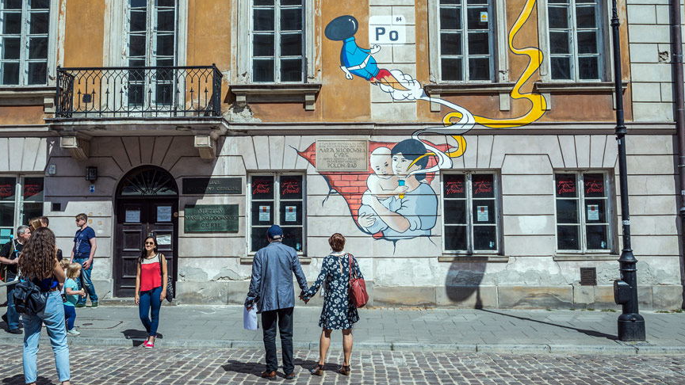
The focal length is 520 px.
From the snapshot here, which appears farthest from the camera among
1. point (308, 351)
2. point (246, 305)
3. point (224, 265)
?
point (224, 265)

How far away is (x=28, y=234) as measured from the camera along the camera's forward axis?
8085 mm

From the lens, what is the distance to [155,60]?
11.6 m

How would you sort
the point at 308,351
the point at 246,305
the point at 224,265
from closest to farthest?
the point at 246,305
the point at 308,351
the point at 224,265

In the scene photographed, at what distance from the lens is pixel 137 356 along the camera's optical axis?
711 centimetres

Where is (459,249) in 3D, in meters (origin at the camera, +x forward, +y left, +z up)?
(11.15, -2.51, -1.22)

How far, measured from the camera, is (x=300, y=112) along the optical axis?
11248 millimetres

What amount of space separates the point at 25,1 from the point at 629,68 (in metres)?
13.5

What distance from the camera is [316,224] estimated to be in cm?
1100

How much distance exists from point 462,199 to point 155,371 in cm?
719

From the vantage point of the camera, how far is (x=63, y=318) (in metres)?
5.50

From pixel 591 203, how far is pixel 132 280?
10041 millimetres

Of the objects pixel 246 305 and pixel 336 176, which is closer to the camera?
pixel 246 305

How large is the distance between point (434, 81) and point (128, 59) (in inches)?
267

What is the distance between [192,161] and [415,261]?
523 centimetres

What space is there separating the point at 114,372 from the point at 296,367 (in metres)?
2.17

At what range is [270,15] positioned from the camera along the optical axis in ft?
38.2

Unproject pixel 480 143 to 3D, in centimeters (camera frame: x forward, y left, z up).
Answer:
(1108, -296, 104)

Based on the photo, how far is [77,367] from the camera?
6504 millimetres

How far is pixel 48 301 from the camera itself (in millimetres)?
5367

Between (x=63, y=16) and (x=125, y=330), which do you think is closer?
(x=125, y=330)

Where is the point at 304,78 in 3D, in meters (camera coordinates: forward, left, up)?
(11.35, 0.84, 2.50)

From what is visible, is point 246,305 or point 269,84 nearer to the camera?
point 246,305
